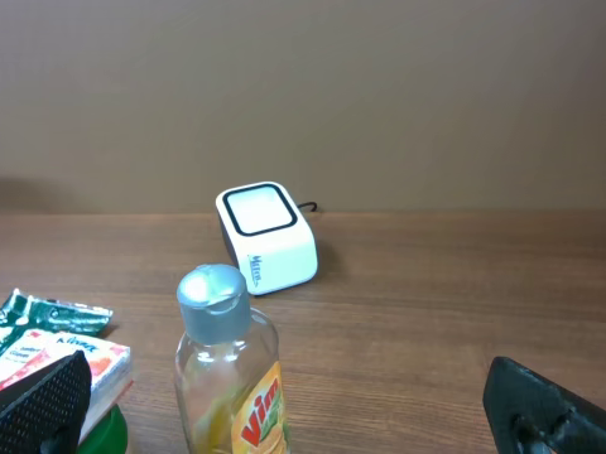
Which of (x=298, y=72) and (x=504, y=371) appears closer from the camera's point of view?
(x=504, y=371)

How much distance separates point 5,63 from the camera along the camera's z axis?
610 mm

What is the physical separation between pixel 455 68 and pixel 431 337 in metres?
0.343

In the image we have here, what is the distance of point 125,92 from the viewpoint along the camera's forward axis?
0.604m

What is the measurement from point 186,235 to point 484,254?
0.407 metres

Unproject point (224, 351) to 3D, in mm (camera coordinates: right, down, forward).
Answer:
(-35, 56, 182)

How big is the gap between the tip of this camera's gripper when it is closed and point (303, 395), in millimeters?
250

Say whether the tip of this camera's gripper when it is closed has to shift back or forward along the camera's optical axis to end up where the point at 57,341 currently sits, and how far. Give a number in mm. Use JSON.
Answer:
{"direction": "forward", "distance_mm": 137}

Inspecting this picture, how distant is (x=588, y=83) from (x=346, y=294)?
39.6cm

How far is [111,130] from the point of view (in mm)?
636

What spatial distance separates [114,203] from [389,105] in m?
0.484

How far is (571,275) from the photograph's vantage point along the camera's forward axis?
0.444 meters

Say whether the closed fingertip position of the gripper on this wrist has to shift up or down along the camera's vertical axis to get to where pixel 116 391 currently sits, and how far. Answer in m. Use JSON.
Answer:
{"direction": "down", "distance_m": 0.055}

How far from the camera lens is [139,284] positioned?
494 mm

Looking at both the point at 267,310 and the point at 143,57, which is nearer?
the point at 267,310

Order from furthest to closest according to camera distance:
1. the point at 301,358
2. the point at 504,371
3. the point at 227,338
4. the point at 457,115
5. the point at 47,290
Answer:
the point at 457,115
the point at 47,290
the point at 301,358
the point at 227,338
the point at 504,371

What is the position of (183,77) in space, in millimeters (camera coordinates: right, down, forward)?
(-172, -215, 580)

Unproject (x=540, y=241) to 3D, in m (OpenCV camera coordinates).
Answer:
(0.293, 0.018, 0.514)

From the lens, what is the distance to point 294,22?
525mm

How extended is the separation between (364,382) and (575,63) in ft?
1.499

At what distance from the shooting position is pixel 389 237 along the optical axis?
55.0 centimetres

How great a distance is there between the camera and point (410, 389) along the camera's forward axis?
0.324m

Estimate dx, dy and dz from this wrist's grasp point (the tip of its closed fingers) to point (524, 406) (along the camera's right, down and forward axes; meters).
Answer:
(0.047, 0.001, -0.014)

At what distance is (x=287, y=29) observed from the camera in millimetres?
530

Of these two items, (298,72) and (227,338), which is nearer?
(227,338)

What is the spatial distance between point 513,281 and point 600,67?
28.8 centimetres

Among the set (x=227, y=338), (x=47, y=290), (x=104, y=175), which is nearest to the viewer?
(x=227, y=338)
